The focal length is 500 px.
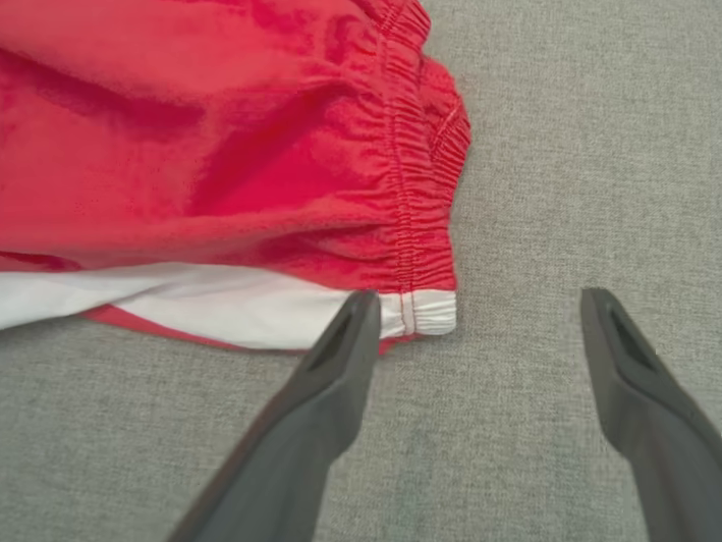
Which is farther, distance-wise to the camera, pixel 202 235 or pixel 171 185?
pixel 171 185

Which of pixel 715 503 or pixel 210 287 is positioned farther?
pixel 210 287

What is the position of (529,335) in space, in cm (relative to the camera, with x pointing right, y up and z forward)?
(6.1, -2.4, 17.6)

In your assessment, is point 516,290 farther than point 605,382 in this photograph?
Yes

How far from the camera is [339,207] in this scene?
0.149 meters

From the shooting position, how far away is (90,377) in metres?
0.205

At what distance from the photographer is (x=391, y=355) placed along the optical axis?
0.183 m

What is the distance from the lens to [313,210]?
149 millimetres

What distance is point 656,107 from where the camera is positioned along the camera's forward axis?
203 millimetres

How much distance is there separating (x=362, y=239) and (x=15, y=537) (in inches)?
6.43

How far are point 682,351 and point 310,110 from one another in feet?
0.500

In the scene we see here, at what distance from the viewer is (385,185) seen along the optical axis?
15.1cm

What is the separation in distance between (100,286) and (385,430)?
4.53 inches

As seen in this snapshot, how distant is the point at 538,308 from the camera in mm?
179

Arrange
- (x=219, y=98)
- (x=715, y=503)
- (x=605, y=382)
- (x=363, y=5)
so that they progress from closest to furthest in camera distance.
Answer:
(x=715, y=503) < (x=605, y=382) < (x=219, y=98) < (x=363, y=5)

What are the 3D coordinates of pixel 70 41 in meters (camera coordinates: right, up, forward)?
(-0.096, 0.077, 0.183)

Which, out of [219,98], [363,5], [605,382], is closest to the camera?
[605,382]

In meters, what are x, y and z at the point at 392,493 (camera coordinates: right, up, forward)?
(0.011, -0.075, 0.170)

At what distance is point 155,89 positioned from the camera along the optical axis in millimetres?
167

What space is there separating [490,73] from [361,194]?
0.118m

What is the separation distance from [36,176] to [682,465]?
0.737ft

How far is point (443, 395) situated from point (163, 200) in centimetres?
11.8

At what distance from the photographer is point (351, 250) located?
15.3cm
